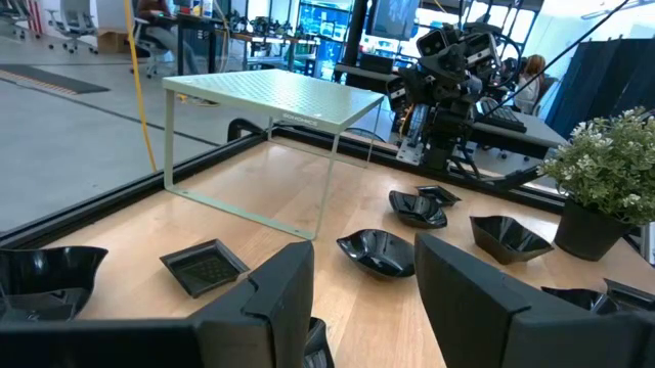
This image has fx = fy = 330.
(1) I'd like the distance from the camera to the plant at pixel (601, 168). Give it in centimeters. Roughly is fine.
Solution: roughly 42 centimeters
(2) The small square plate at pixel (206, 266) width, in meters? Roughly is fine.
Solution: roughly 0.06 meters
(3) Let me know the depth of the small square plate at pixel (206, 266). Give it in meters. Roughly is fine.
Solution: roughly 0.33 meters
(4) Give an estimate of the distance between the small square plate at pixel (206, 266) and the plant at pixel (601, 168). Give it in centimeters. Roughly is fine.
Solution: roughly 49 centimeters
